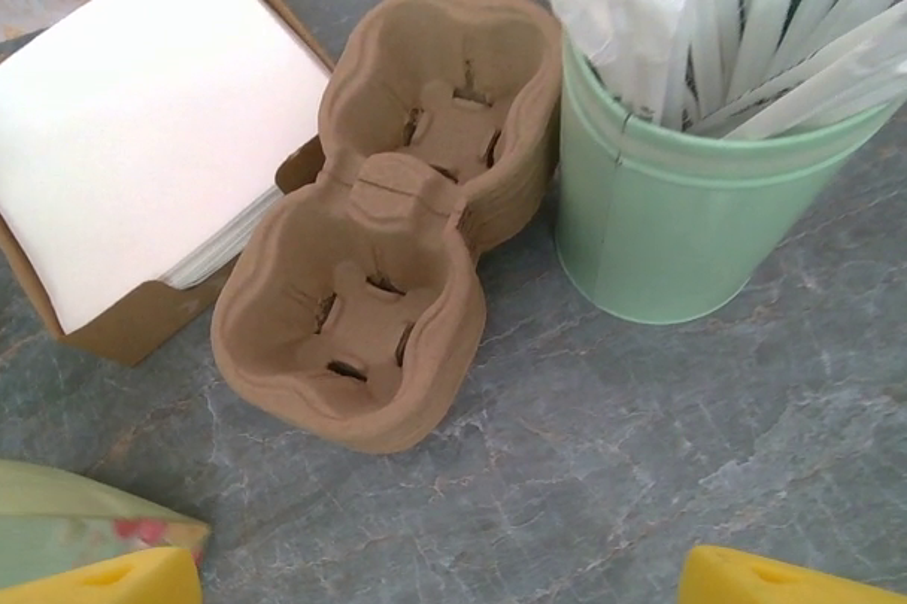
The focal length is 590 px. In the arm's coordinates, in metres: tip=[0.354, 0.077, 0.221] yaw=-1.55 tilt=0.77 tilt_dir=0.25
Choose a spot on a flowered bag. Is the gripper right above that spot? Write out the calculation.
Flowered bag: at (87, 513)
Where the gripper would land: (527, 541)
Offset right in the image ≈ -0.173 m
Offset up in the image ≈ 0.012 m
Image right, in the arm's axes = (cos(yaw), sin(yaw)) = (cos(-1.55), sin(-1.55)) = (0.021, -1.000)
Image up, in the arm's axes = (-sin(yaw), cos(yaw)) = (1.000, 0.021)
Move = offset right * image right + offset up * image up = -0.173 * (0.021, -1.000) + 0.012 * (1.000, 0.021) = (0.008, 0.173) m
Goal = tip + move = (0.354, 0.077) + (0.008, 0.173) = (0.362, 0.250) m
Distance to move = sqrt(0.008^2 + 0.173^2) = 0.173 m
Lined up (within 0.02 m)? 0.173 >= 0.02, so no
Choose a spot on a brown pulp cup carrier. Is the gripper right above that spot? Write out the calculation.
Brown pulp cup carrier: at (385, 282)
Where the gripper would land: (527, 541)
Offset right in the image ≈ -0.060 m
Offset up in the image ≈ 0.120 m
Image right, in the arm's axes = (cos(yaw), sin(yaw)) = (cos(-1.55), sin(-1.55)) = (0.021, -1.000)
Image up, in the arm's axes = (-sin(yaw), cos(yaw)) = (1.000, 0.021)
Move = offset right * image right + offset up * image up = -0.060 * (0.021, -1.000) + 0.120 * (1.000, 0.021) = (0.119, 0.063) m
Goal = tip + move = (0.354, 0.077) + (0.119, 0.063) = (0.473, 0.140) m
Distance to move = sqrt(0.119^2 + 0.063^2) = 0.135 m
Lined up (within 0.02 m)? 0.135 >= 0.02, so no
